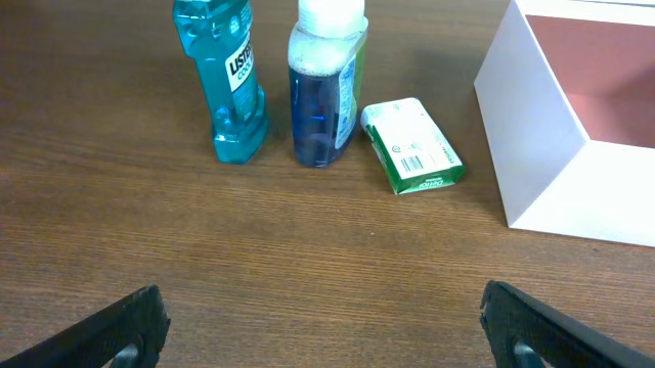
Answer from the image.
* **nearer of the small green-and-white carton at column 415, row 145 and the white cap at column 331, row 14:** white cap
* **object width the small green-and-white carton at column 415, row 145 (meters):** 0.058
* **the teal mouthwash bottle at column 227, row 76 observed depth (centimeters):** 21.7
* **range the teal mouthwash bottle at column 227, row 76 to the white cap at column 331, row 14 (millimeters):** 77
